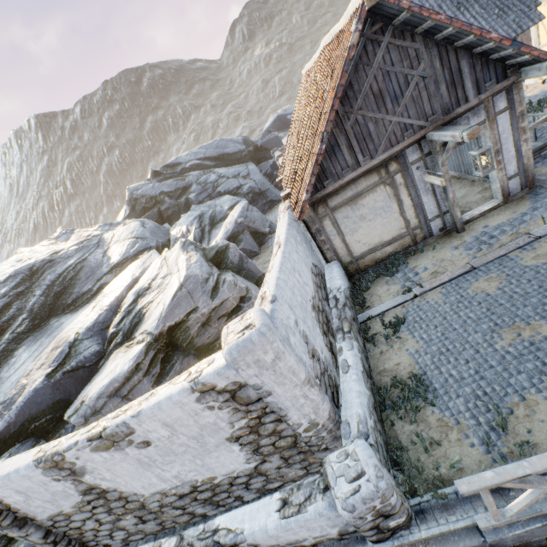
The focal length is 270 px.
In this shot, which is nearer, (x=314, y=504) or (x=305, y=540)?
(x=314, y=504)

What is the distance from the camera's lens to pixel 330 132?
21.2 feet

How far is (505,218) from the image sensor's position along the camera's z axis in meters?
7.26

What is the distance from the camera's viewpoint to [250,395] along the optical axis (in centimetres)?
381

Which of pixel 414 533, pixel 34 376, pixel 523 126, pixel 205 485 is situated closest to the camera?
pixel 414 533

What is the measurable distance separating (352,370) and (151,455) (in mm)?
3647

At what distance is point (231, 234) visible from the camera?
14.9 m

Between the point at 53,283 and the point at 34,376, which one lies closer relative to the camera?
the point at 34,376

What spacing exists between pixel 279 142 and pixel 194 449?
2664 centimetres

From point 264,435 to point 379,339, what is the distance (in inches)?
139

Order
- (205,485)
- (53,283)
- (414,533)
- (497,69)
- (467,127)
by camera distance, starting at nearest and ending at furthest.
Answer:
(414,533) → (205,485) → (467,127) → (497,69) → (53,283)

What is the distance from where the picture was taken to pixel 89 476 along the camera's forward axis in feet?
15.0

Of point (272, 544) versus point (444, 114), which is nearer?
point (272, 544)

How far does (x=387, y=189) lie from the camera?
7383 millimetres

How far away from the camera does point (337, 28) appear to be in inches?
256

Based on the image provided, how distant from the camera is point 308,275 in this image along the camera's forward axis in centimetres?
657

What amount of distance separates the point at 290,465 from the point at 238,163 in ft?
80.3

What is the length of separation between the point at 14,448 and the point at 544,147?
18.4m

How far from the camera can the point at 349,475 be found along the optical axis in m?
3.51

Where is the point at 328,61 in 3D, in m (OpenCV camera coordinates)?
(1.38, -5.28, 6.83)

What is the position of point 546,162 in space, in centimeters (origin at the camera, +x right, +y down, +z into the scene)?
(810, -328, 812)

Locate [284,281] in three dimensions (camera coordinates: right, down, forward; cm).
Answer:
(19, 15, 491)

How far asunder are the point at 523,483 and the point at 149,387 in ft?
23.6
